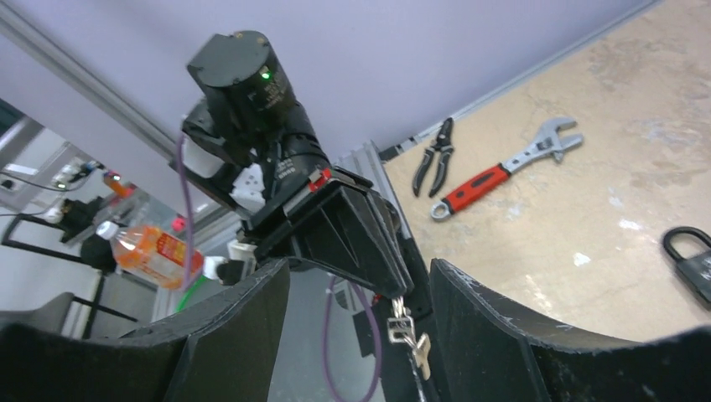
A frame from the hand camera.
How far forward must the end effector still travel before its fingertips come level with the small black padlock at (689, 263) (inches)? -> 4.9
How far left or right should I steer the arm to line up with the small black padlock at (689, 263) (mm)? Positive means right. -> 334
